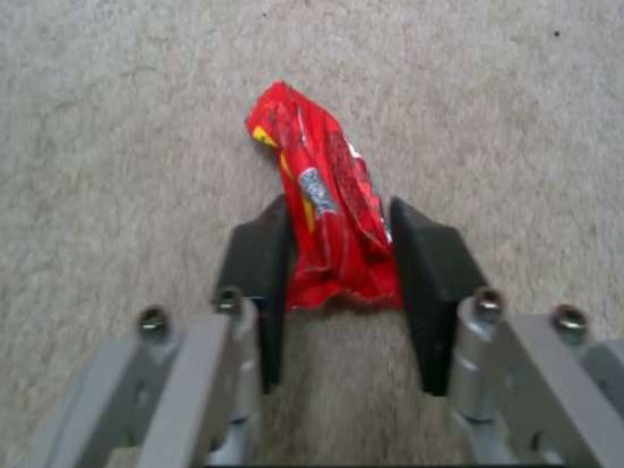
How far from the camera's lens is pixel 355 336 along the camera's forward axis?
0.448ft

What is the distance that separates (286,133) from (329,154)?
0.017 metres

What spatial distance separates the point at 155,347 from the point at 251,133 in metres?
0.082

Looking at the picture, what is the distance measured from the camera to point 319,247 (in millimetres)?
122

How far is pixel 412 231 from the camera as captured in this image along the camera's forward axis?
10.6 centimetres

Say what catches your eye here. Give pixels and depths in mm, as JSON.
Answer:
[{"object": "red packet", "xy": [328, 209], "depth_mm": 120}]

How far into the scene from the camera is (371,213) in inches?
4.97

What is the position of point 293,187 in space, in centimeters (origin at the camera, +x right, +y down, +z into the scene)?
(-0.6, -1.2, 12.7)

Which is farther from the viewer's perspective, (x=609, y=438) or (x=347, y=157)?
(x=347, y=157)

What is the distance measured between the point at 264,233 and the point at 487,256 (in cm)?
9.3

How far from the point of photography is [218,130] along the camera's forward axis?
0.153 m

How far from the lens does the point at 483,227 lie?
14.9 centimetres

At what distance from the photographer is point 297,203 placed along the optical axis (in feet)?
0.413

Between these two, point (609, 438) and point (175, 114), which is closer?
point (609, 438)

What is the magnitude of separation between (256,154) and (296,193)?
35 millimetres

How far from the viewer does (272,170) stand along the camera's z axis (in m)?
0.151

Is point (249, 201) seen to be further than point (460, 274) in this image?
Yes

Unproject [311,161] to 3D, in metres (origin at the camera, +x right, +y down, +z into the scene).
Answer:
(0.000, -0.019, 0.126)
